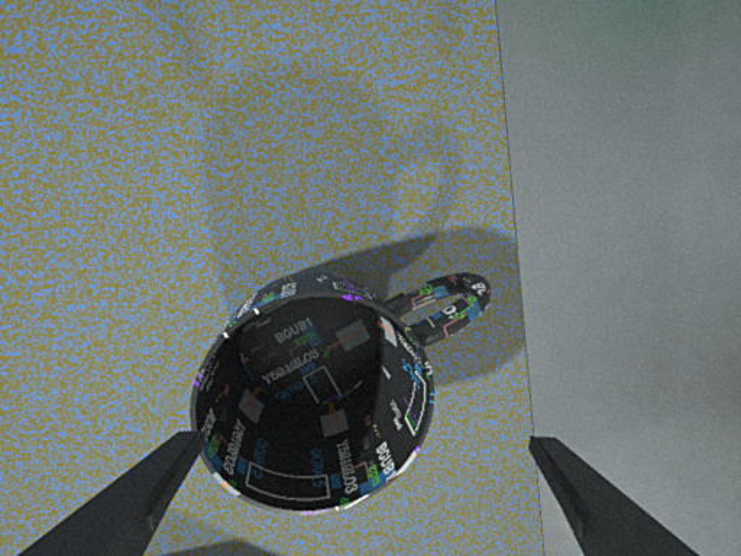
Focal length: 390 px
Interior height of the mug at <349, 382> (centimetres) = 6.5
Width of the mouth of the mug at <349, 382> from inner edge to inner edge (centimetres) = 7.9
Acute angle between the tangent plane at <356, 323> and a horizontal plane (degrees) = 0
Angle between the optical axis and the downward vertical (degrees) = 15
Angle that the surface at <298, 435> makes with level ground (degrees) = 84
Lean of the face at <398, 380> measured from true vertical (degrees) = 4
